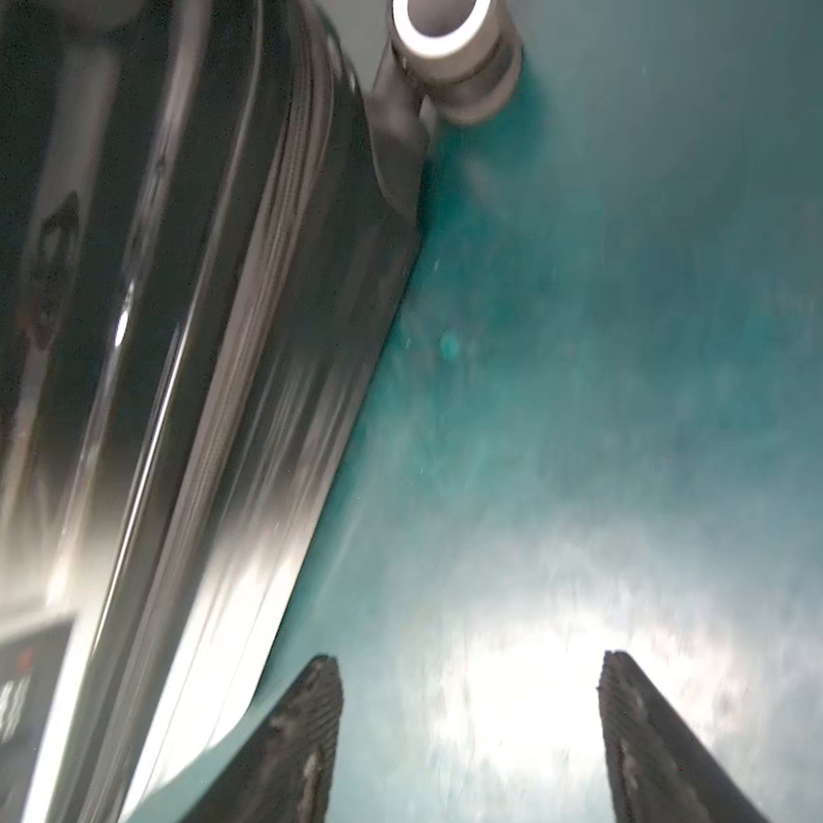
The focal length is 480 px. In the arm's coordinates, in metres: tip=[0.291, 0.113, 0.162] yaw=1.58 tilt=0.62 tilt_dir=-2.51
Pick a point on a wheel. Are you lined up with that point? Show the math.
Wheel: pixel (447, 36)
Spot straight below the gripper: (570, 540)
Offset right in the picture ~ -0.044 m
Offset up in the picture ~ 0.213 m
Picture right, in the arm's axes = (cos(yaw), sin(yaw)) = (cos(1.58), sin(1.58)) = (-0.009, 1.000)
Picture up, in the arm's axes = (-sin(yaw), cos(yaw)) = (-1.000, -0.009)
Move = offset right * picture right + offset up * picture up = -0.044 * (-0.009, 1.000) + 0.213 * (-1.000, -0.009) = (-0.213, -0.046) m
Target = tip + move = (0.291, 0.113) + (-0.213, -0.046) = (0.078, 0.067) m
Distance to move = sqrt((-0.213)**2 + (-0.046)**2) = 0.218 m
Lined up (within 0.02 m)? 0.218 >= 0.02, so no
